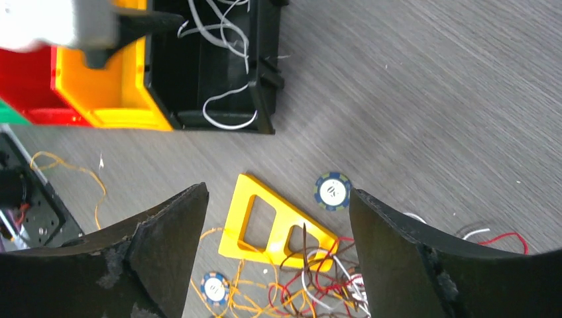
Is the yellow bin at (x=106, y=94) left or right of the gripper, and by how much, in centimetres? Left 22.2 centimetres
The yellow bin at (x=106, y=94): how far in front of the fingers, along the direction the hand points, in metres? 0.211 metres
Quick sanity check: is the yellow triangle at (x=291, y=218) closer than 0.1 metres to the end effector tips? No
